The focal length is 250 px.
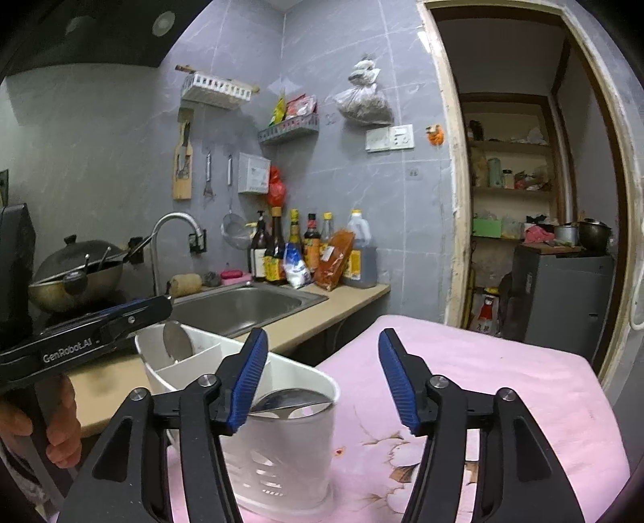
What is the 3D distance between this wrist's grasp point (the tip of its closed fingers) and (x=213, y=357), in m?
0.12

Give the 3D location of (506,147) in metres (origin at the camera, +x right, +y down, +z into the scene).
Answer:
(1.464, -0.955, 1.353)

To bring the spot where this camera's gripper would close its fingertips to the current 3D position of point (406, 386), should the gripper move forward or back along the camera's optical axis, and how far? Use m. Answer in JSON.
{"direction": "back", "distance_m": 0.054}

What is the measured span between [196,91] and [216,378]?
2.991 ft

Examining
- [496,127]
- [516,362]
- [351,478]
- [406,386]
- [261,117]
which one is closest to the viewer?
[406,386]

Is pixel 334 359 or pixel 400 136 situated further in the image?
pixel 400 136

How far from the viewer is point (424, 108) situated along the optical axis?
24.96 inches

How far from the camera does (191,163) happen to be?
720mm

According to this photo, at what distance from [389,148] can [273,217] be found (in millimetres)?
455

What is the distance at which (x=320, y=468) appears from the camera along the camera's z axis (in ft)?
0.37

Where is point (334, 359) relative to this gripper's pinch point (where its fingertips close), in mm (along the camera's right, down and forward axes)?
(22, 105, 238)

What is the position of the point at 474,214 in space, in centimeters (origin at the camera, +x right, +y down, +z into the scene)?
(123.5, -43.7, 166.7)

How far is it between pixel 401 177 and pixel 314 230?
0.37m

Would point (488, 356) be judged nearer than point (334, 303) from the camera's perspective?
Yes

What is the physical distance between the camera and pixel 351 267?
783mm

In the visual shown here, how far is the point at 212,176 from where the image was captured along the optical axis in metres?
0.81

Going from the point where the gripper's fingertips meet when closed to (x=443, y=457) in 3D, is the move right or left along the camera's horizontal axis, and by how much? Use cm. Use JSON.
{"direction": "right", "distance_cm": 2.9}

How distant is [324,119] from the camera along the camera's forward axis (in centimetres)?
86.3

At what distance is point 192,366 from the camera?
170 millimetres

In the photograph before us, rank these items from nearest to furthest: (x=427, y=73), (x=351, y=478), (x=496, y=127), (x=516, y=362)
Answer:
(x=351, y=478)
(x=516, y=362)
(x=427, y=73)
(x=496, y=127)

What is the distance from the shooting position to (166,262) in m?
0.71

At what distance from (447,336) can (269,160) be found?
3.201 feet

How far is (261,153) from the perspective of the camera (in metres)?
0.97

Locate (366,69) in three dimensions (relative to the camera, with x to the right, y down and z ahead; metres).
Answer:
(0.163, -0.702, 0.650)

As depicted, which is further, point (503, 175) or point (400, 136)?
point (503, 175)

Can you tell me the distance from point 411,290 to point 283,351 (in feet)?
1.69

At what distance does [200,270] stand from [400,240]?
2.289 feet
